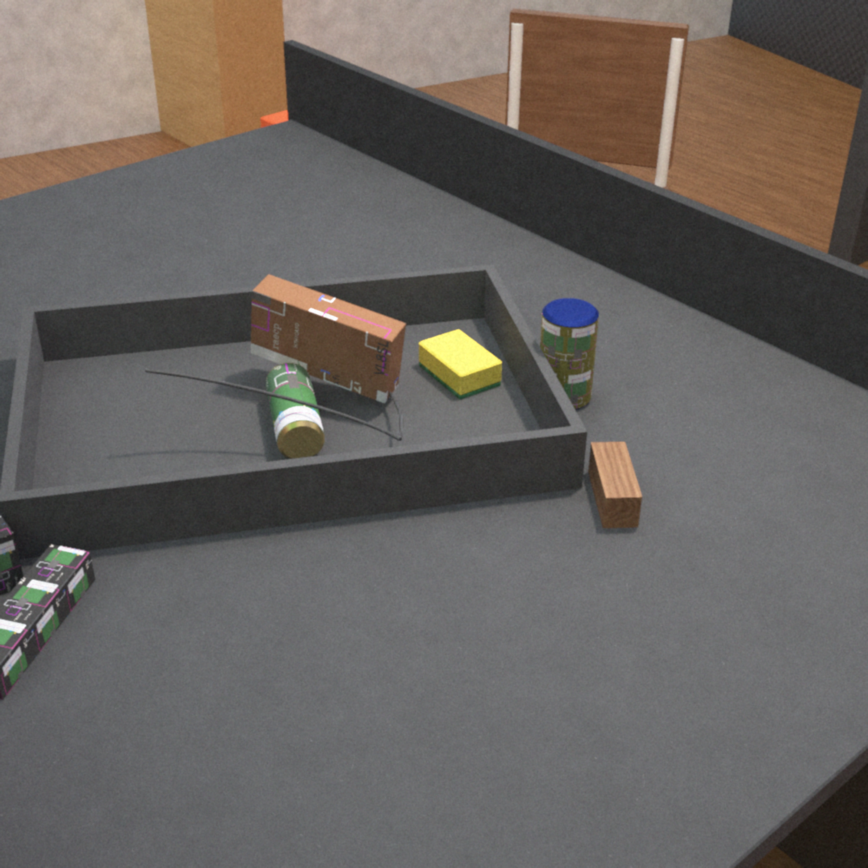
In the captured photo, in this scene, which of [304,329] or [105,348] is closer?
[304,329]

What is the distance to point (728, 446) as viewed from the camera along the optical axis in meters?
1.407

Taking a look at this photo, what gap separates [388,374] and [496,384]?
0.153 m

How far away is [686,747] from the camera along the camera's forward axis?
103.9 centimetres

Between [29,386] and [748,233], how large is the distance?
0.901 m

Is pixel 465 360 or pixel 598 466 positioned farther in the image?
pixel 465 360

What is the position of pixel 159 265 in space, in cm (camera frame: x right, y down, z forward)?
(-39.9, -24.5, 177.5)

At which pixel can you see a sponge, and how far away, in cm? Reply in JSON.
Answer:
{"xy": [460, 364], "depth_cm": 147.9}

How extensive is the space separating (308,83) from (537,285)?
2.353 ft

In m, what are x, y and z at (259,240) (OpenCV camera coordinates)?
(-0.263, -0.293, 1.846)

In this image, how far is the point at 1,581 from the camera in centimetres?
118.1

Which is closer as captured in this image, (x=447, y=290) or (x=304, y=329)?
(x=304, y=329)

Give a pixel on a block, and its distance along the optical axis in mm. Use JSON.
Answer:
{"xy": [614, 485], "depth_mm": 1277}

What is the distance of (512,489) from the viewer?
132.0 centimetres

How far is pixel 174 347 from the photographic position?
1.572 metres

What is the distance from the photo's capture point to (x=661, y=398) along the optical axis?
1489 millimetres

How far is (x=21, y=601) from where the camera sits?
3.700ft

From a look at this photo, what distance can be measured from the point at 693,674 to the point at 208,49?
3.477 m

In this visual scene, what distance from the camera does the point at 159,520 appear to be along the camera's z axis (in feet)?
4.078
